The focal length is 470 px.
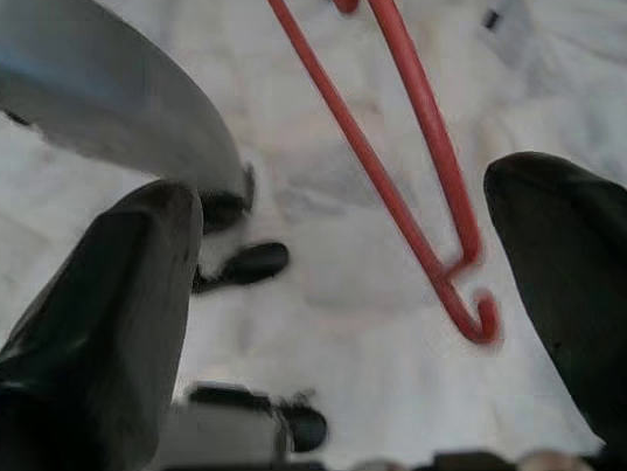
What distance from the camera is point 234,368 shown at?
69.0 cm

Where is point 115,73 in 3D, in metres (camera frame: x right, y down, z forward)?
(-0.098, -0.080, 0.230)

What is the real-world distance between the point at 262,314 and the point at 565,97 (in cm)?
63.8

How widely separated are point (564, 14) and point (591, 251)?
3.168 ft

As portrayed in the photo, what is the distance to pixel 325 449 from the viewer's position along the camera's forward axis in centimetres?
64.0

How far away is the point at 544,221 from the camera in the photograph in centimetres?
8.0

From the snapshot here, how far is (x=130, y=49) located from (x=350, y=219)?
53.1 centimetres

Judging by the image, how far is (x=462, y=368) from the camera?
65.0cm

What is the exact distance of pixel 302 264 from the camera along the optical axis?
0.725 metres

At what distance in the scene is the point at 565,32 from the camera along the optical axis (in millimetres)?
838

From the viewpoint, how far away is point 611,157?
2.625 feet

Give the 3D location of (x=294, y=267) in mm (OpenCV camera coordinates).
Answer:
(-28, 47, 725)

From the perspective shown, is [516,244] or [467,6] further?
[467,6]

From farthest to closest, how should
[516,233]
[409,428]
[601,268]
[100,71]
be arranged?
[409,428] → [100,71] → [516,233] → [601,268]

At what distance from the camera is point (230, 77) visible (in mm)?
846

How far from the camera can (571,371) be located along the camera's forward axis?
0.256 ft

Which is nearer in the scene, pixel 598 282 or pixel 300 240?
pixel 598 282

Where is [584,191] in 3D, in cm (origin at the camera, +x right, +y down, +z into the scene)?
(4.2, -0.7, 7.4)

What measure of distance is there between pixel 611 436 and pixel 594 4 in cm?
100.6

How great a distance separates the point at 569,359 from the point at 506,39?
90.2 cm

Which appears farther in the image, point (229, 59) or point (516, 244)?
point (229, 59)

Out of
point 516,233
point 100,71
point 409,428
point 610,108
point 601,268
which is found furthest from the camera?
point 610,108

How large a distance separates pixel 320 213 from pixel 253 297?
166 millimetres
